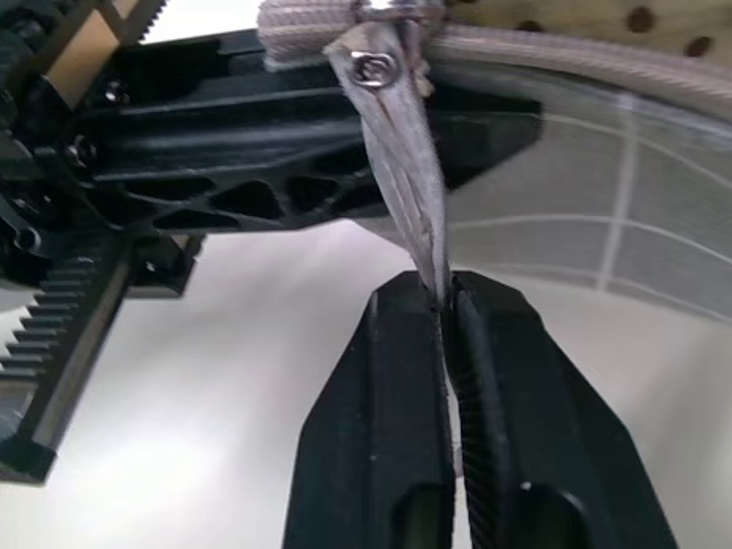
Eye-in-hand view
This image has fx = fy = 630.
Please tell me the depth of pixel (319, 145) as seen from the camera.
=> Its depth is about 94 mm.
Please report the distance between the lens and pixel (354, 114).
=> I'd estimate 92 mm.
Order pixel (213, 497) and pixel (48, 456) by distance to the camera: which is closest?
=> pixel (48, 456)
